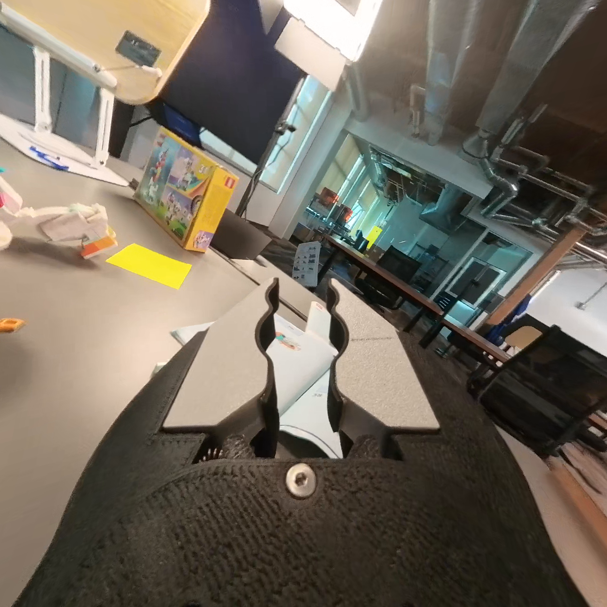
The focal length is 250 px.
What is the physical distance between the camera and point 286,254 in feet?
14.460

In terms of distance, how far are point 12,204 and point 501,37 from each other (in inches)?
173.85

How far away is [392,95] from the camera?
4345mm

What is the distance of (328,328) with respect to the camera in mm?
453

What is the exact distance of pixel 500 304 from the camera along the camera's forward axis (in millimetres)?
4227

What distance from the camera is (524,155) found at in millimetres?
3703

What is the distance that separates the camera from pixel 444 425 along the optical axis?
64 millimetres

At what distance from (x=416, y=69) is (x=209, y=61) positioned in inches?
138.60

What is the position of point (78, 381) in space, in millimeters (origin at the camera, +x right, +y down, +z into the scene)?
(-140, 48, 158)

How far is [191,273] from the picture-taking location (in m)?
0.362

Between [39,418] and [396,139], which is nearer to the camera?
[39,418]

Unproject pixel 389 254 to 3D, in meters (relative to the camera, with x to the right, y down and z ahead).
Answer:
(1.072, -0.612, 3.168)

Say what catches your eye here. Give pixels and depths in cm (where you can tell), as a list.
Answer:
- grey table (82, 345): 17.9 cm
- long wooden table (410, 289)
- bright light panel (321, 26): 58.4 cm

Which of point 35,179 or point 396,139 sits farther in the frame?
point 396,139

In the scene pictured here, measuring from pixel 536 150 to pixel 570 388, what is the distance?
3843 millimetres

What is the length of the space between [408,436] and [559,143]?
202.21 inches

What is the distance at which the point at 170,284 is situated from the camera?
1.013 ft

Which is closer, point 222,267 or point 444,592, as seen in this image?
point 444,592
